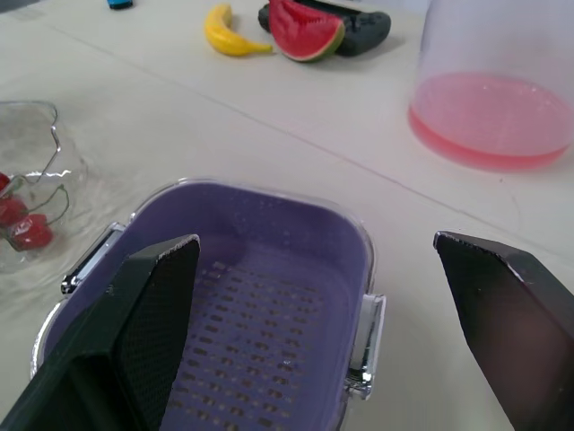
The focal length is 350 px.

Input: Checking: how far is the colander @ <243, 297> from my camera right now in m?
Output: 0.237
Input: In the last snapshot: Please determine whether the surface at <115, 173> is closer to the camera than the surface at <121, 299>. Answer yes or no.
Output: no
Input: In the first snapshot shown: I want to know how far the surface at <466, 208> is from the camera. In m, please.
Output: 0.301
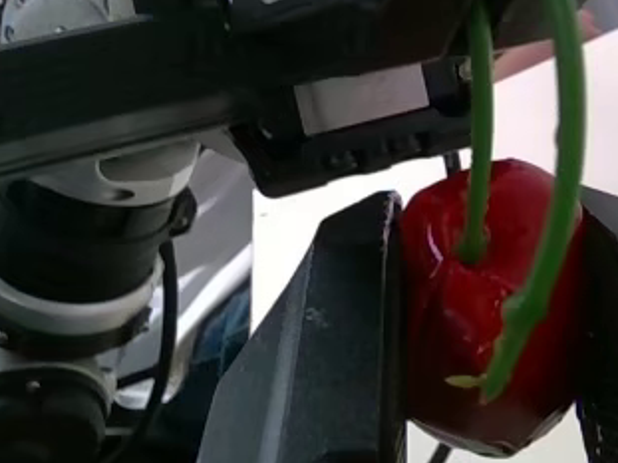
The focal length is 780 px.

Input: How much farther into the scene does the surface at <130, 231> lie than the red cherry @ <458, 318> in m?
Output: 0.193
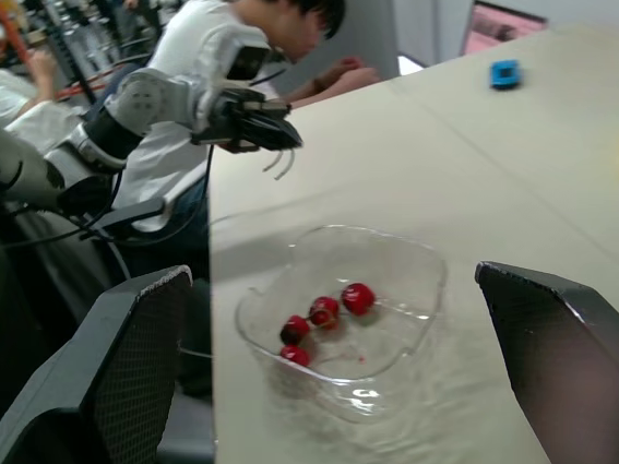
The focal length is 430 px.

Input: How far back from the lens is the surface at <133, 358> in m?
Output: 0.068
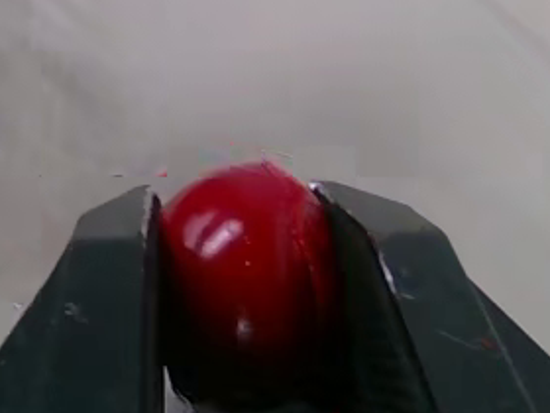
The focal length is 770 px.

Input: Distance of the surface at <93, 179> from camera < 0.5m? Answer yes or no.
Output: yes
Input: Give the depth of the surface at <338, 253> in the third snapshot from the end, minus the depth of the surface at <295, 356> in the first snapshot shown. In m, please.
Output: -0.139
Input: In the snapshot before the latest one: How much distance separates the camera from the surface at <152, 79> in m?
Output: 0.431
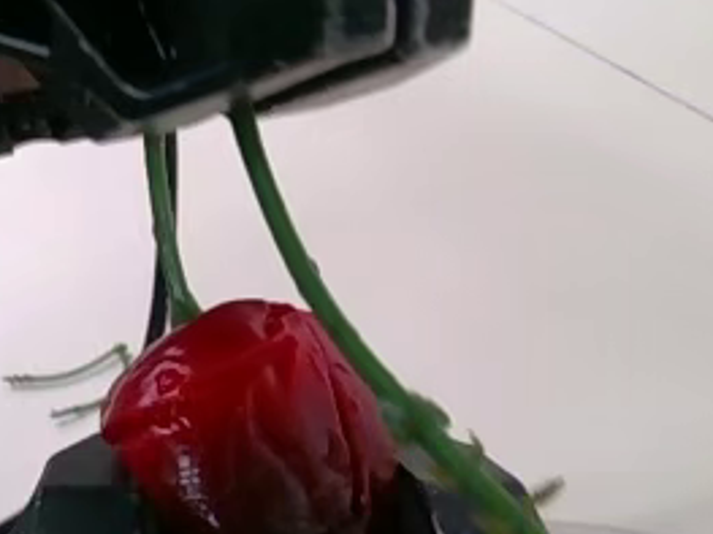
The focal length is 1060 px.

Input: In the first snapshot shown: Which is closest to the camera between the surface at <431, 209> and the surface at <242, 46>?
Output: surface at <431, 209>
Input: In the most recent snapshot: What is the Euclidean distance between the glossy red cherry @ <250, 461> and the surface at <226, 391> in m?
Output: 0.006
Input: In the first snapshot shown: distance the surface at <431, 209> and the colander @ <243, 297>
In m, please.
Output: 0.178
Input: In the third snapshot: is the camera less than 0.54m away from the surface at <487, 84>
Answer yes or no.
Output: no
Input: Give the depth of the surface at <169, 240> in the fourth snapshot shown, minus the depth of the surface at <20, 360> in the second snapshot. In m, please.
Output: -0.200
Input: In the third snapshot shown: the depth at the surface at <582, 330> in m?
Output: 0.067
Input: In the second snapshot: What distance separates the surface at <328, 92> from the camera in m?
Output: 0.115
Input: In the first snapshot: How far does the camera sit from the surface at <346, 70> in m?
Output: 0.465
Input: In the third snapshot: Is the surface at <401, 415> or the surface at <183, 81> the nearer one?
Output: surface at <401, 415>
